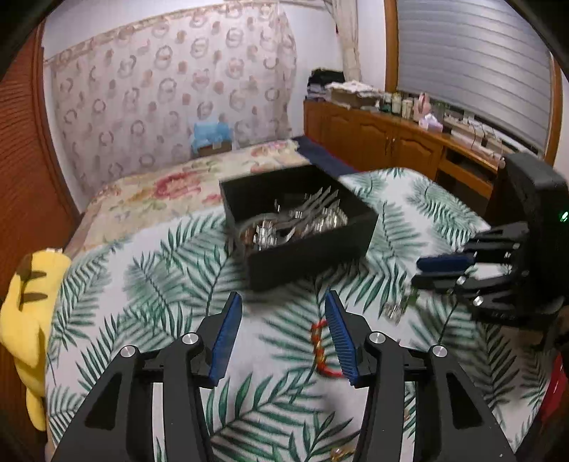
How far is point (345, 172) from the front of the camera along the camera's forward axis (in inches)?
39.88

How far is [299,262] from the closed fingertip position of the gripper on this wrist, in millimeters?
59

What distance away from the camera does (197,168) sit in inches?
43.80

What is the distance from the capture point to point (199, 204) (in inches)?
32.59

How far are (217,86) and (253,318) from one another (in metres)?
2.050

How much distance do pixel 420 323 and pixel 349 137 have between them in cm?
175.0

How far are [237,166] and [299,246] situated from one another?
1.067m

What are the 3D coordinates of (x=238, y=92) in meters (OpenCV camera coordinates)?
(-0.413, -1.363, 1.622)

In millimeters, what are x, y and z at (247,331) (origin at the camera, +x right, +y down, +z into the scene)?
(-30, 74, 167)

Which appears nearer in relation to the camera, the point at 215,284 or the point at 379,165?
the point at 215,284

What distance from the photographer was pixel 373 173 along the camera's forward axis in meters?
0.367

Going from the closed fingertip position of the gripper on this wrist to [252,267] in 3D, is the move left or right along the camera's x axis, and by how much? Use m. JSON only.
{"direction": "left", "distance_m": 0.024}

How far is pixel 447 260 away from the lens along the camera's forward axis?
157mm

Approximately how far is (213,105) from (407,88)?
1721 mm

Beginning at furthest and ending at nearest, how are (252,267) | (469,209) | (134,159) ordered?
(134,159) → (469,209) → (252,267)

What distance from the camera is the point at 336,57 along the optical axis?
5.362 ft

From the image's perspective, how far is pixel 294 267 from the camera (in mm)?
187

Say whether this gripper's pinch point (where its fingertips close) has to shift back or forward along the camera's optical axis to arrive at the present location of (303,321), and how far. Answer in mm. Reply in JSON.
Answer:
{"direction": "forward", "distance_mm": 43}

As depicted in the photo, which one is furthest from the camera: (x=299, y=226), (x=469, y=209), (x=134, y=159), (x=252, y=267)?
(x=134, y=159)

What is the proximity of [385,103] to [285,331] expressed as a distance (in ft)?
6.354

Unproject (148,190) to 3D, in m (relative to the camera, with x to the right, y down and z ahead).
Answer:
(-0.712, -0.271, 0.967)

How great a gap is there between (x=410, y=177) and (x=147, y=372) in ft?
1.532

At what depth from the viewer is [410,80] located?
4.005 feet

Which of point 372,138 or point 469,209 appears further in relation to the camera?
point 372,138

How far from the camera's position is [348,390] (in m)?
0.128

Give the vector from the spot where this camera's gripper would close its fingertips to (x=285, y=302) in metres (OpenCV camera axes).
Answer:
(0.001, 0.019, 0.058)
